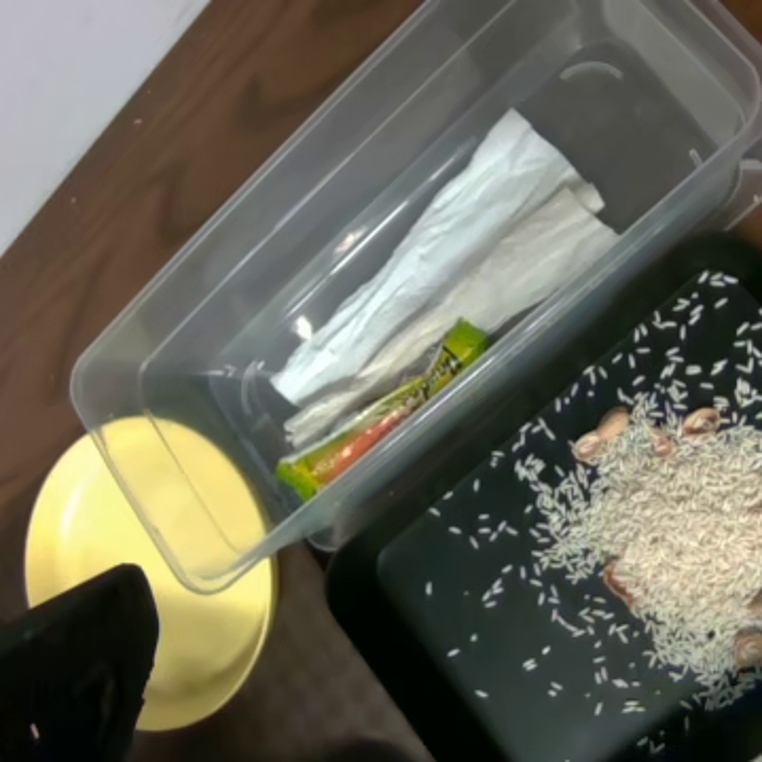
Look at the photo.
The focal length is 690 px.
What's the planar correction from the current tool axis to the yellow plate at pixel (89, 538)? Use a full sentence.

The in-plane displacement from the gripper axis to the yellow plate at pixel (89, 538) amounts to 0.260 m to the left and 0.209 m down.

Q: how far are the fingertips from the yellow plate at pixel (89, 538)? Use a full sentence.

The Euclidean distance from the gripper fingertips to the yellow plate is 0.441 m.

